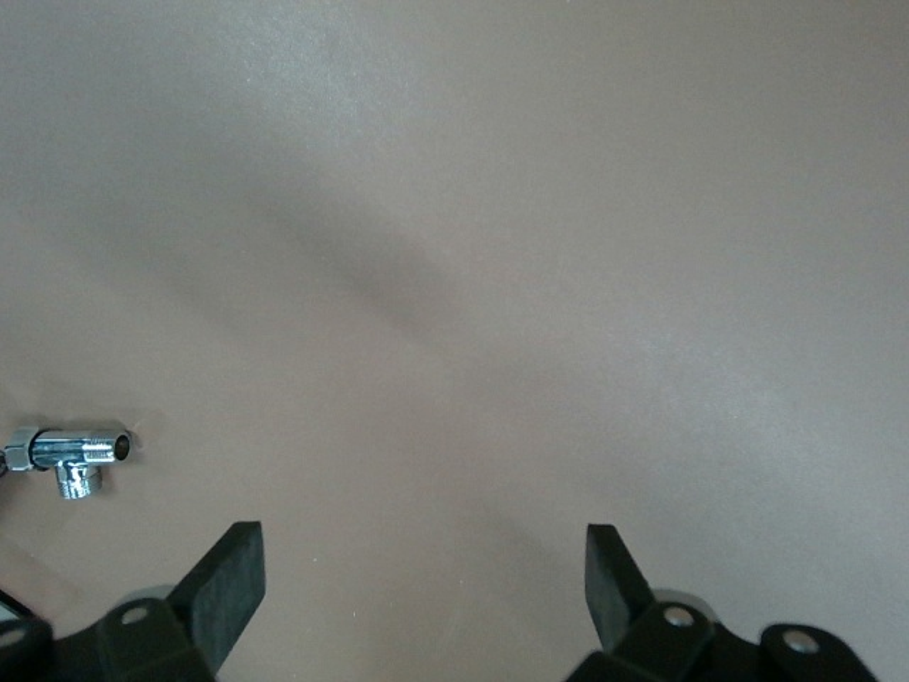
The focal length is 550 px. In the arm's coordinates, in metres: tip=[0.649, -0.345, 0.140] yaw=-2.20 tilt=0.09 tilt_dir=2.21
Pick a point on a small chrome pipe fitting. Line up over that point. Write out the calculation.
Small chrome pipe fitting: pixel (77, 455)
Where the gripper would land: (446, 416)
Error right in the picture ≈ -0.201 m
Error up in the picture ≈ -0.016 m
Picture right, in the arm's axes = (cos(yaw), sin(yaw)) = (cos(-2.20), sin(-2.20)) = (-0.589, -0.808)
Picture up, in the arm's axes = (-sin(yaw), cos(yaw)) = (0.808, -0.589)
Move = error right · picture right + error up · picture up = -0.201 · (-0.589, -0.808) + (-0.016) · (0.808, -0.589) = (0.105, 0.172) m
Goal = tip + move = (0.649, -0.345) + (0.105, 0.172) = (0.754, -0.173) m
Distance to move = √(0.105² + 0.172²) = 0.202 m
Lined up before the move (within 0.02 m)? 0.202 ≥ 0.02, so no
